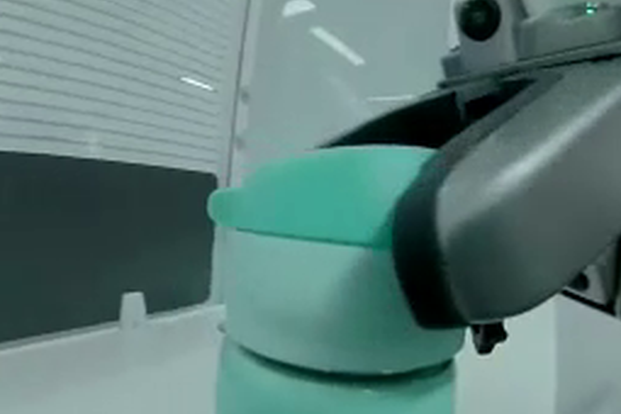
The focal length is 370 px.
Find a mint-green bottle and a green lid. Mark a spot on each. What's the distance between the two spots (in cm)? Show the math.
Mint-green bottle: at (337, 393), depth ≈ 6.5 cm
Green lid: at (329, 193), depth ≈ 6.3 cm
Gap across the image ≈ 3.6 cm
Depth gap = 6.5 − 6.3 = 0.2 cm
Straight-line distance = √(gap across the image² + depth gap²) = √(3.6² + 0.2²) = 3.6 cm
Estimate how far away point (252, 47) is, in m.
0.678
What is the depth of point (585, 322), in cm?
125.3
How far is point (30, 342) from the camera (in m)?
0.409
